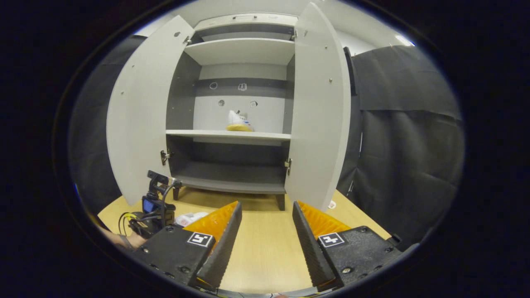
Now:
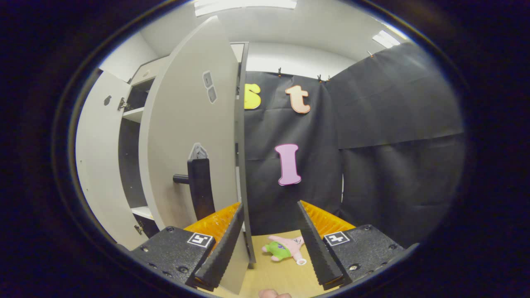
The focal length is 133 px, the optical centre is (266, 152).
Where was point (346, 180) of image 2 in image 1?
[364, 139]
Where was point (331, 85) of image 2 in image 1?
[356, 60]
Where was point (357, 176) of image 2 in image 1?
[374, 136]
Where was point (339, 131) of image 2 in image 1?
[361, 96]
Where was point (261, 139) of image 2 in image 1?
hidden
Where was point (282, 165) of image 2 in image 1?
hidden
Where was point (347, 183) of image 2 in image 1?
[365, 141]
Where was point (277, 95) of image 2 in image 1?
hidden
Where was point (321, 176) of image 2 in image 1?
hidden
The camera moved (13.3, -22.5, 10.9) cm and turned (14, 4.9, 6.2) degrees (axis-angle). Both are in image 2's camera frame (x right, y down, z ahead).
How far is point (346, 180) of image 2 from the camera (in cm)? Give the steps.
Same point in image 1: (364, 139)
Lens distortion: too large to triangulate
Depth ≈ 85.0 cm
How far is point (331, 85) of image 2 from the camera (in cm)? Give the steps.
Same point in image 1: (356, 60)
Lens distortion: too large to triangulate
Depth ≈ 93.2 cm
